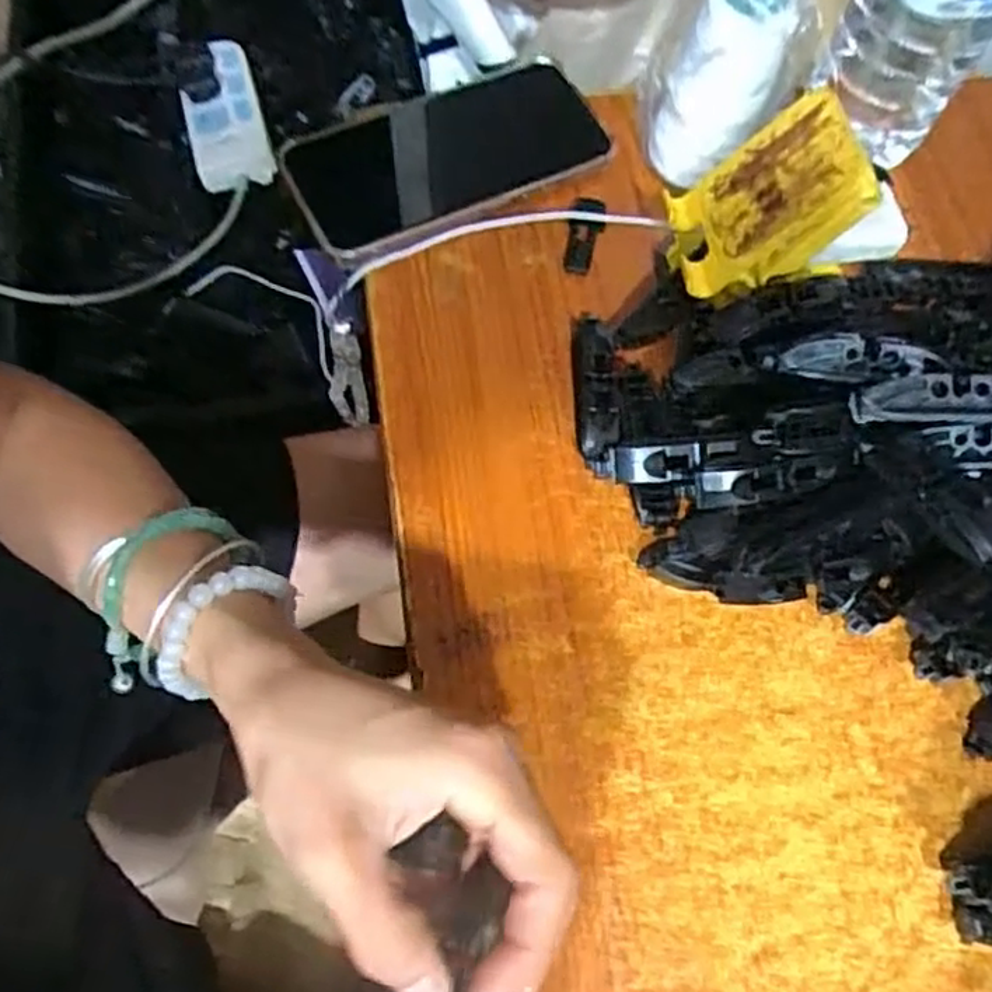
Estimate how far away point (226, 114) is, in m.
0.888
